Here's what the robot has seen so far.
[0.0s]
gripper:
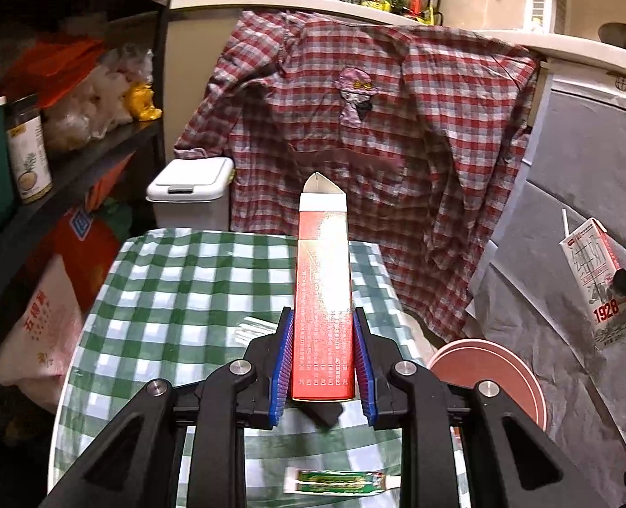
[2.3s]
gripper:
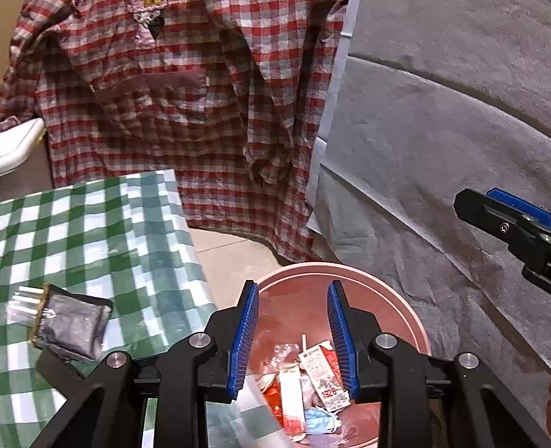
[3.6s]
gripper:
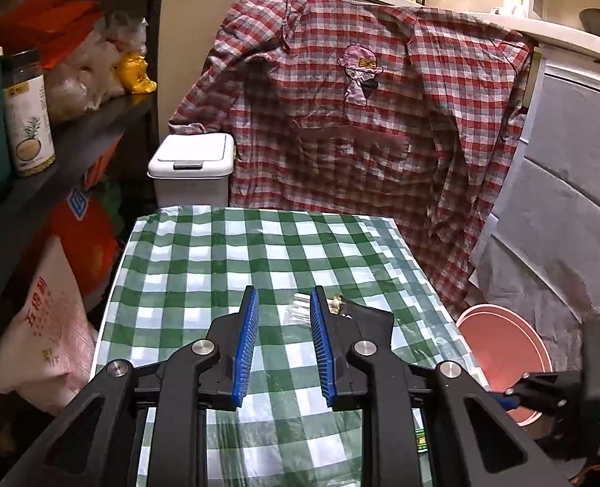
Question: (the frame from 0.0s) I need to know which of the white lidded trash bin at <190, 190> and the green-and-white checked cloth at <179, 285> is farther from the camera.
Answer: The white lidded trash bin.

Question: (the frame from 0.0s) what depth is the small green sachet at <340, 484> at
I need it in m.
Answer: About 0.201 meters.

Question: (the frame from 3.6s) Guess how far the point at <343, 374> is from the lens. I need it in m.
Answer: About 0.071 meters.

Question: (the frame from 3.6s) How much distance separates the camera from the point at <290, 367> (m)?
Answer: About 0.287 meters.

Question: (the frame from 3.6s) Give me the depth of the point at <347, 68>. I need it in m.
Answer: About 0.599 meters.

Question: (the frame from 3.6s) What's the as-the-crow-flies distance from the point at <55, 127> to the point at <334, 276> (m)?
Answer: About 0.547 meters.

